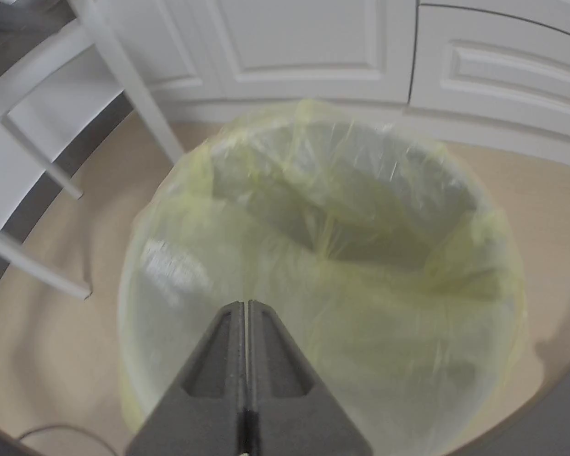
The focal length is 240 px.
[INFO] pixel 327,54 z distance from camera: 347 millimetres
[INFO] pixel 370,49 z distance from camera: 317 millimetres
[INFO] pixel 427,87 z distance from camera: 342 millimetres
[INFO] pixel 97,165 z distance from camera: 625 millimetres
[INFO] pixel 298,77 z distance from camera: 405 millimetres
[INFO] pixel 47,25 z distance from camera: 108 millimetres
